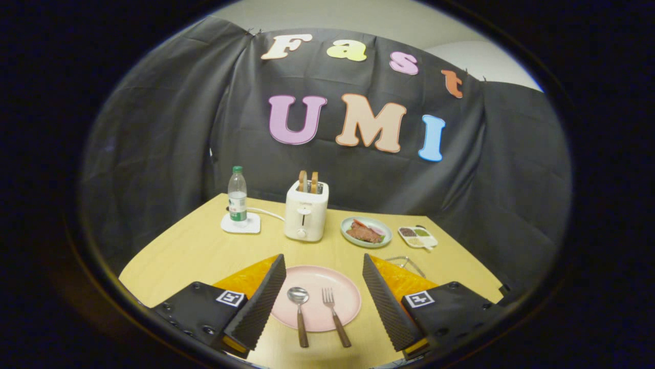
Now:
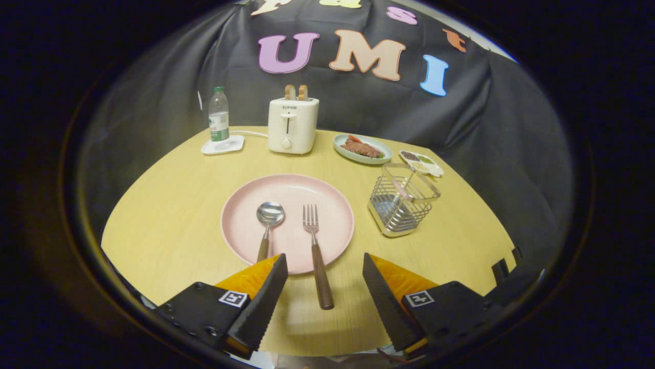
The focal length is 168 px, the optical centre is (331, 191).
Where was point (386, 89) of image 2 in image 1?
[387, 161]
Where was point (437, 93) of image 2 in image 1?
[434, 158]
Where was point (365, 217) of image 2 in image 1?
[369, 294]
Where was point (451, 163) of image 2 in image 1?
[446, 226]
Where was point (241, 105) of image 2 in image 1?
[253, 175]
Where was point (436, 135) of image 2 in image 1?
[433, 202]
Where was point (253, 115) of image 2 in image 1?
[265, 187]
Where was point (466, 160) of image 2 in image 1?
[461, 218]
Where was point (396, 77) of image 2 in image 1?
[396, 148]
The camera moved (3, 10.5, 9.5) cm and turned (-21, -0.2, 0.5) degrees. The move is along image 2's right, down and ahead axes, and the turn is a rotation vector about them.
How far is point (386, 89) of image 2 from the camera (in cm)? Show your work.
In image 1: (387, 161)
Lens distortion: too large to triangulate
Depth by eye ~ 64.7 cm
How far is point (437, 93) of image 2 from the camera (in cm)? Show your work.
In image 1: (434, 158)
Lens distortion: too large to triangulate
Depth by eye ~ 61.3 cm
